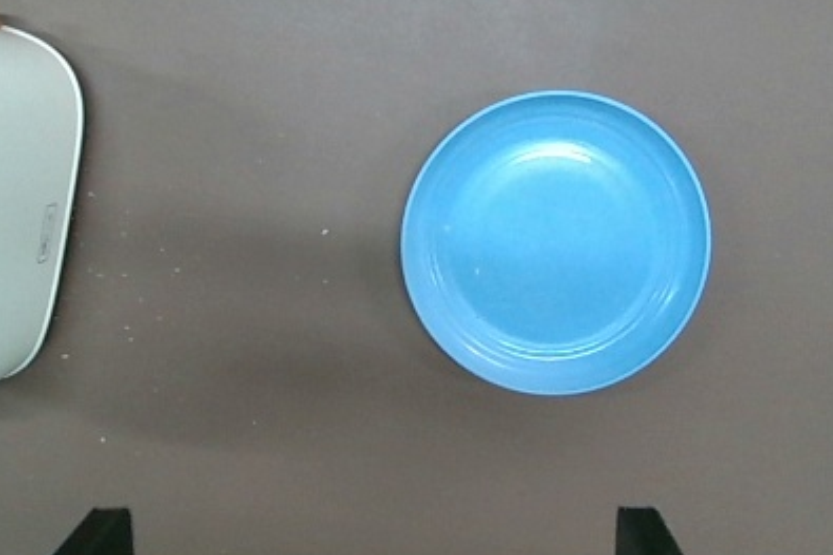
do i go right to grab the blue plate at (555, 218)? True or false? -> true
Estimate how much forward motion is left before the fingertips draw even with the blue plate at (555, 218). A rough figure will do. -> 38 cm
